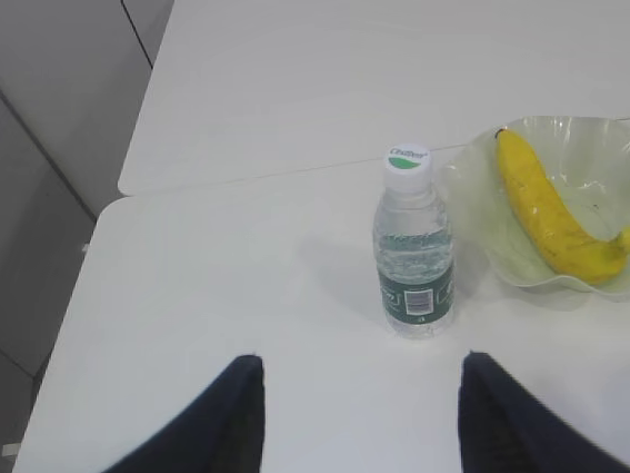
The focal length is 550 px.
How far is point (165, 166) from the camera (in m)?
0.656
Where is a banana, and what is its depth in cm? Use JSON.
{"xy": [570, 250], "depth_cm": 43.6}
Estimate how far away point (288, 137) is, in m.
0.656
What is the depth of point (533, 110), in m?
0.620
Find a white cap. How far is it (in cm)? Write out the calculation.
Position in the image: (408, 161)
Endpoints: (408, 144), (408, 193)
Size in the image = 193 - 144 = 49 px
Physical size ≈ 3.0 cm
Distance from the camera = focal length × physical size / size in the image = 550 × 3.0 / 49 = 33.7 cm
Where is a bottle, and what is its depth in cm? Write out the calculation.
Position in the image: (412, 233)
Endpoints: (373, 244), (450, 237)
Size in the image = √((450 - 373)² + (244 - 237)²) = 77 px
Physical size ≈ 5.3 cm
Distance from the camera = focal length × physical size / size in the image = 550 × 5.3 / 77 = 37.9 cm
